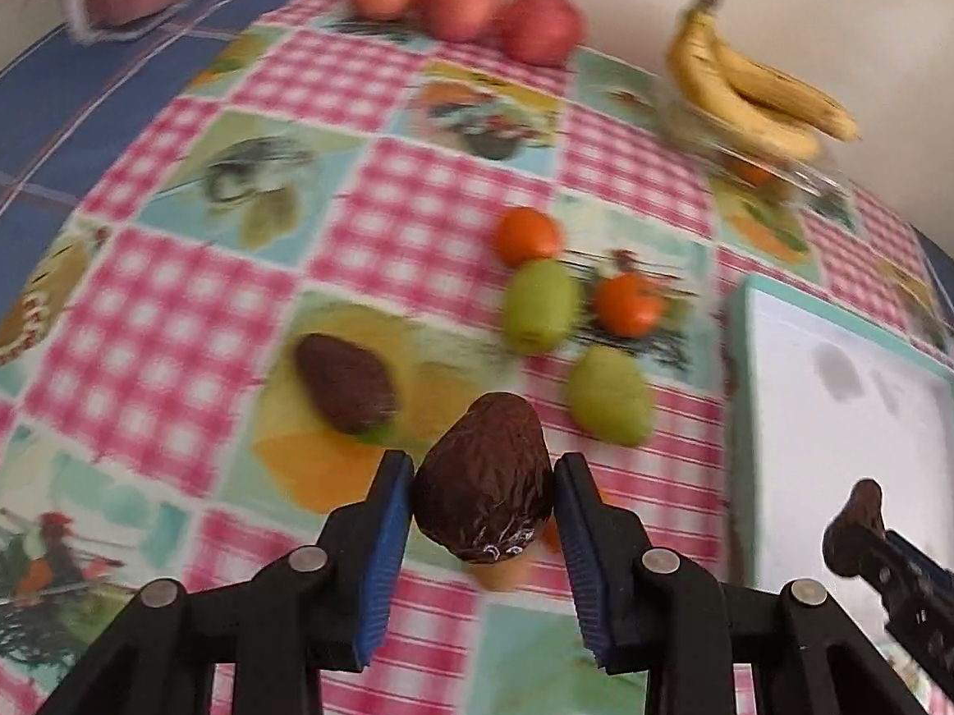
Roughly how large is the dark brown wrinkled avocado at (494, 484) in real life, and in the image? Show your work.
True span ≈ 3.3 cm
Edges: (442, 436), (541, 528)
Span in the image = √((541 − 442)² + (528 − 436)²) = 135 px
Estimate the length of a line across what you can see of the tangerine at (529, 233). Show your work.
True span ≈ 3.7 cm
Edges: (494, 242), (559, 226)
Span in the image = √((559 − 494)² + (242 − 226)²) = 67 px
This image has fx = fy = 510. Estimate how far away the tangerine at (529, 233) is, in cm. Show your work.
Depth = focal length × true span ÷ span in the image = 510 × 3.7 ÷ 67 = 28.2 cm
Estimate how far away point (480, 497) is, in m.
0.110
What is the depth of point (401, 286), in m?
0.264
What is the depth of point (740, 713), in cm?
17.6
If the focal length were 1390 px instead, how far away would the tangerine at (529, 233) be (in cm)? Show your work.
Depth = focal length × true span ÷ span in the image = 1390 × 3.7 ÷ 67 = 76.8 cm
